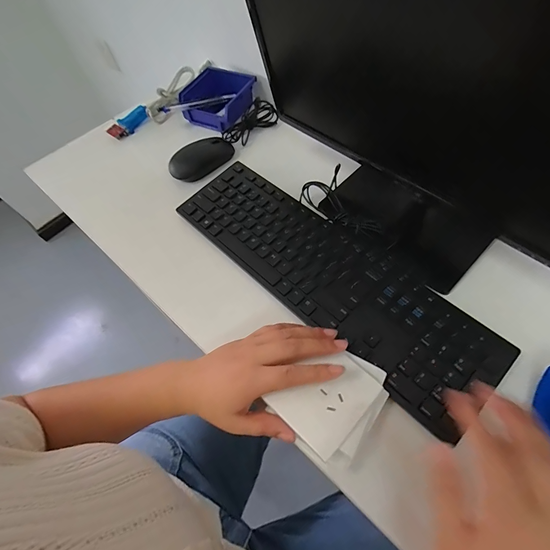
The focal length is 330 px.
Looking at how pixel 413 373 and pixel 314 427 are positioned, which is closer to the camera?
pixel 314 427

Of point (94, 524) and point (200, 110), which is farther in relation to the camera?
point (200, 110)

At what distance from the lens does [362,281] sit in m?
0.386

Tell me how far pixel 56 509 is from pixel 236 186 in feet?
1.316

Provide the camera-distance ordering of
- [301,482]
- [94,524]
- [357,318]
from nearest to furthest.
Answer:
[94,524], [357,318], [301,482]

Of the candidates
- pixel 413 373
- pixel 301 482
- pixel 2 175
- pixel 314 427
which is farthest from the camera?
pixel 2 175

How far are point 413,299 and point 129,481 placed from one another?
12.71 inches

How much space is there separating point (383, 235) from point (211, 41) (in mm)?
834

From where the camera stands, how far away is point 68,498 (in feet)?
0.712

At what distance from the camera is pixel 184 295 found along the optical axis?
1037 mm

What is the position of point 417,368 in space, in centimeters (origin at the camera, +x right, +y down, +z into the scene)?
(14.6, 9.5, 33.4)

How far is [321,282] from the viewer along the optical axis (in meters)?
0.393

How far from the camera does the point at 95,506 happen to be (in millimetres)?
223

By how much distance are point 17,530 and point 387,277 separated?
0.369 metres

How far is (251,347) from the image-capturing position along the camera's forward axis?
1.056 ft

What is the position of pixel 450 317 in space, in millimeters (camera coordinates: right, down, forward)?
(191, 47, 355)

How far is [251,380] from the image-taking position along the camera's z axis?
29.5 centimetres

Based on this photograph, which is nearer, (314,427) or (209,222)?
(314,427)

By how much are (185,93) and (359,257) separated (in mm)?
439

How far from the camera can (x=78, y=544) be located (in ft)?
0.640

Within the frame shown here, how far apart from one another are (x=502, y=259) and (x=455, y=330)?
129 mm

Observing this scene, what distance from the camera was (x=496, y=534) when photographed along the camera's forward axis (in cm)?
19.2

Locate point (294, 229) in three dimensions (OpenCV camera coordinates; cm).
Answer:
(2.5, -6.0, 43.3)
